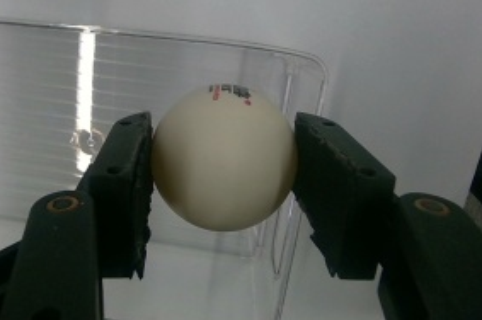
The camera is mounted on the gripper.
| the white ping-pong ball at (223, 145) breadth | 3 cm |
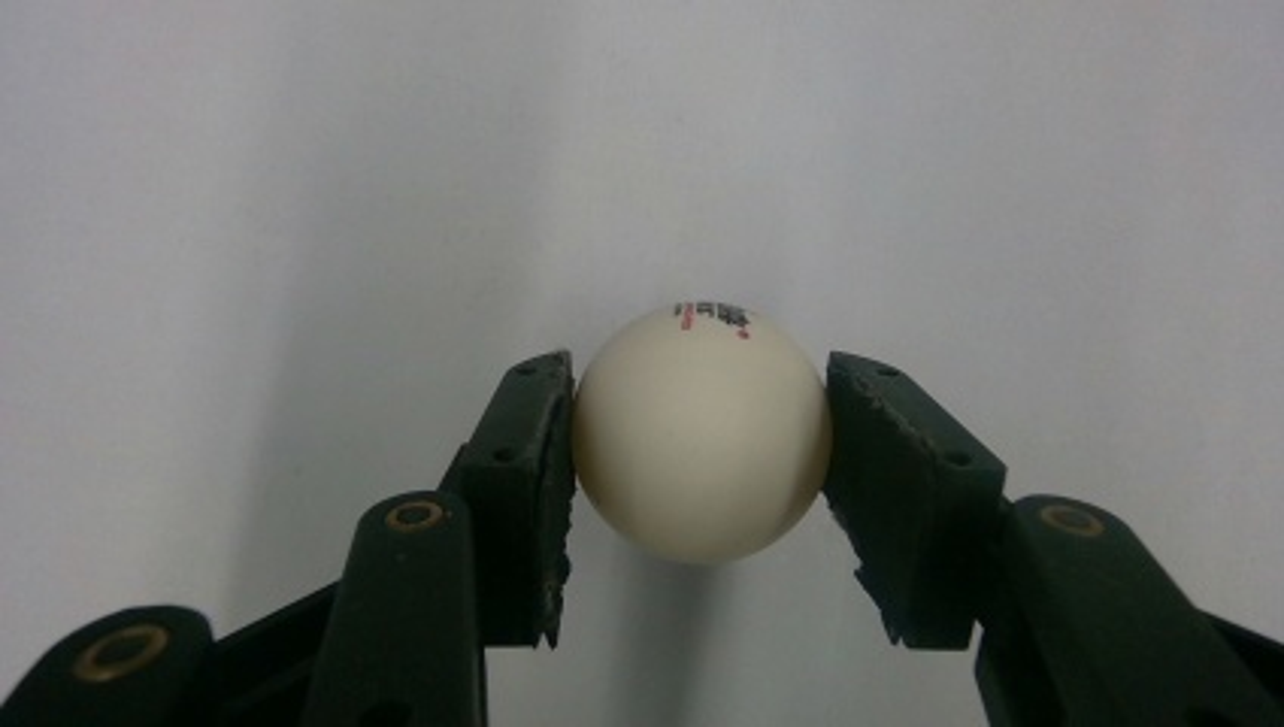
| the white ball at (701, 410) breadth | 3 cm |
